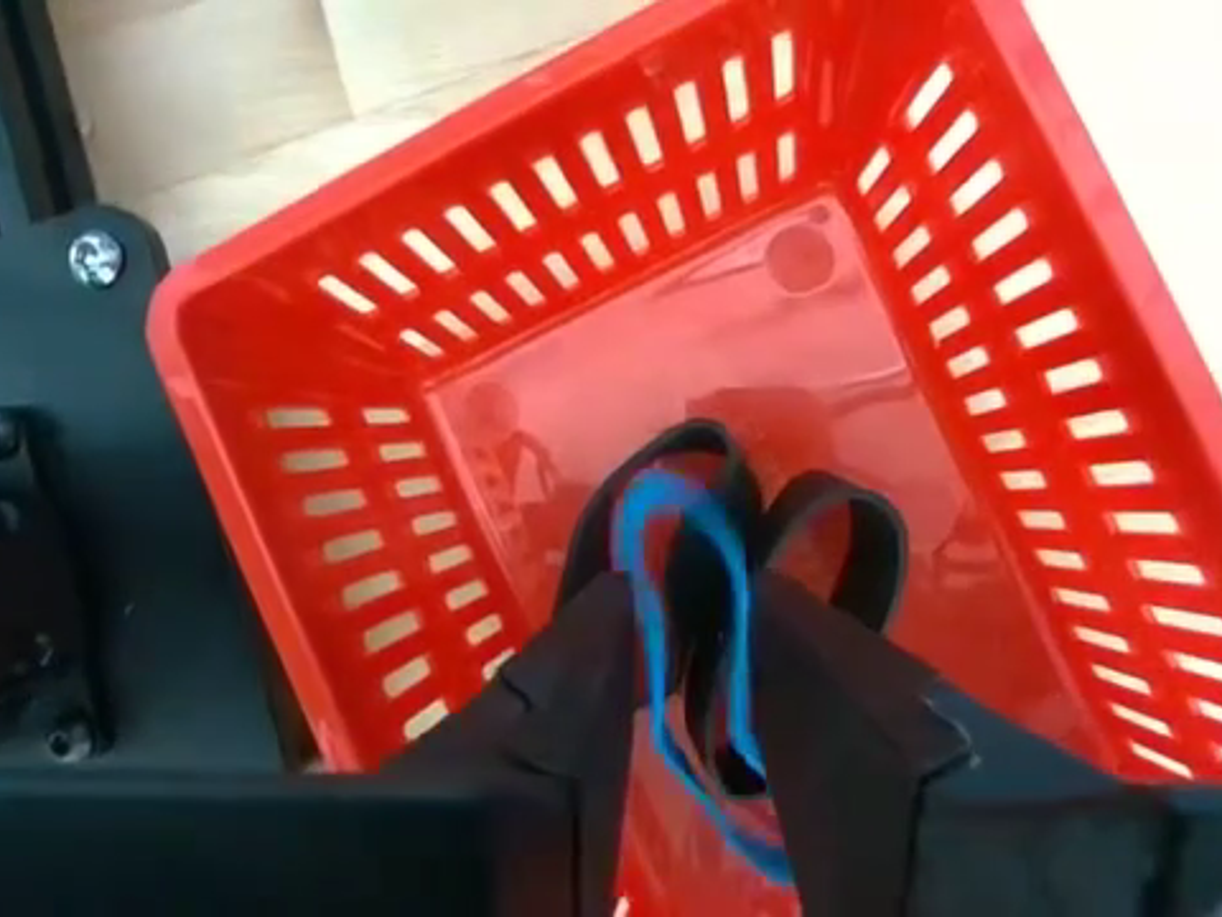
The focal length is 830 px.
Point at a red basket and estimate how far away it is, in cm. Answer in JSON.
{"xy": [770, 227], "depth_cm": 15.1}
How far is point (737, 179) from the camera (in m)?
0.137
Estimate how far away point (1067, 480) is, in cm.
11.9
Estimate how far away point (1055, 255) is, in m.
0.099
